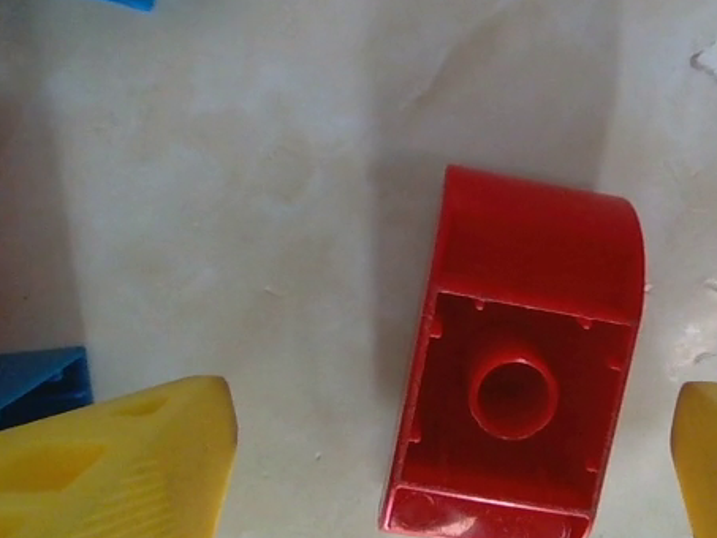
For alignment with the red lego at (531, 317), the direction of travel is right.
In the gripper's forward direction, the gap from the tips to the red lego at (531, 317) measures 0.3 inches.
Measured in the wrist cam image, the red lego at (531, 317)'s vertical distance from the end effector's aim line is 0.5 inches up.
